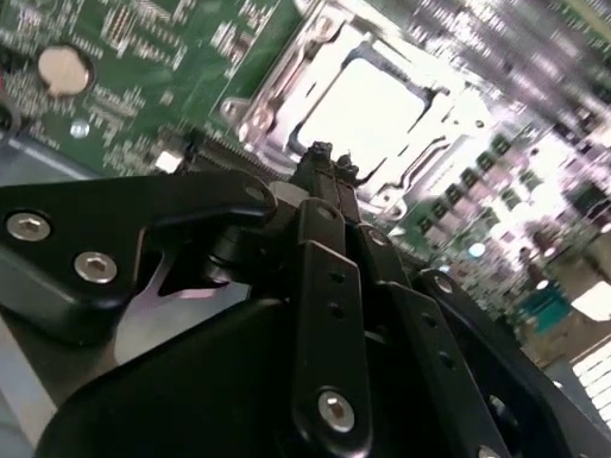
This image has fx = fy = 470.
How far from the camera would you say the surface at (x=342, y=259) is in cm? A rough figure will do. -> 10 cm or so.
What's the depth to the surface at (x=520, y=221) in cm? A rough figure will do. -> 24 cm from the camera.
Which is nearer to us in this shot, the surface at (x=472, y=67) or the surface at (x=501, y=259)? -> the surface at (x=472, y=67)
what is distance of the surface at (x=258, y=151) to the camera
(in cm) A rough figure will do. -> It's roughly 21 cm from the lens.
